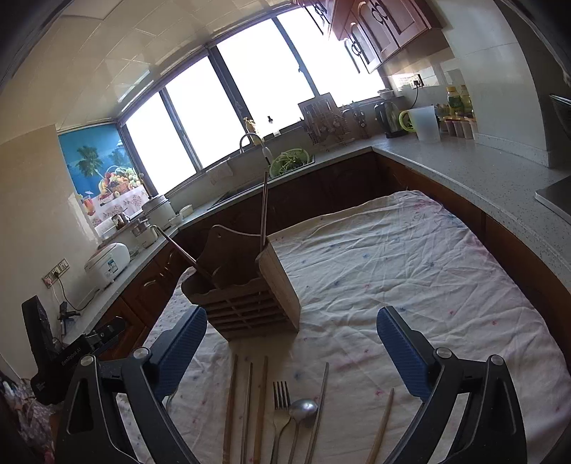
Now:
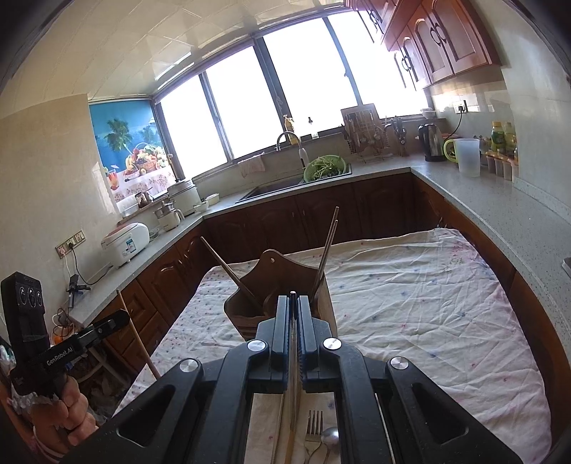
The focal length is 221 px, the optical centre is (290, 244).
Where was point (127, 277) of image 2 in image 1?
[112, 296]
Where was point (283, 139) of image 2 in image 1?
[246, 142]
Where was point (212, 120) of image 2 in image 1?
[177, 134]
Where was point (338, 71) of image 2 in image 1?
[292, 67]
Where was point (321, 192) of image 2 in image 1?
[288, 185]
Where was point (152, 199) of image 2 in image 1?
[128, 219]
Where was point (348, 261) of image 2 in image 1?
[309, 237]
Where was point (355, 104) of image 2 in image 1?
[312, 96]
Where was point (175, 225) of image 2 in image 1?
[152, 240]
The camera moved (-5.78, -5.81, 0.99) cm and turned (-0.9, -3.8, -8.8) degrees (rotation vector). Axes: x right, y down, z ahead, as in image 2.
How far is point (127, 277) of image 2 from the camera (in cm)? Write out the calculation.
In image 1: (112, 296)
Lens distortion: too large to triangulate
Estimated depth ≈ 89.2 cm
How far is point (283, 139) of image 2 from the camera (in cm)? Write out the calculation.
In image 1: (246, 142)
Lens distortion: too large to triangulate
Estimated depth ≈ 171.3 cm
